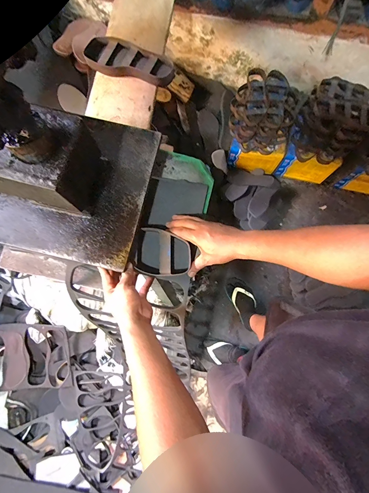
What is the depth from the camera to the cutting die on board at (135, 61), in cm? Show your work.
Edges: (84, 49), (174, 75)
Actual size across the line of sight ≈ 25.3 cm
Apparent size = √((174 − 84)² + (75 − 49)²) = 94 px
Focal length ≈ 260 px
Depth = focal length × actual size / apparent size = 260 × 25.3 / 94 = 70.0 cm
